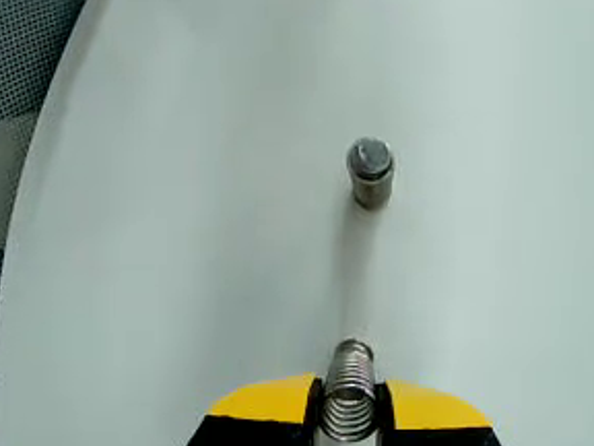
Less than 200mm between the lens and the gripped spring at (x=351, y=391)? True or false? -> true
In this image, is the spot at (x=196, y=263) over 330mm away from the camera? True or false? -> false
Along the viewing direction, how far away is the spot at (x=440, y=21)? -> roughly 197mm
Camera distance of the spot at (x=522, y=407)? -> roughly 167mm
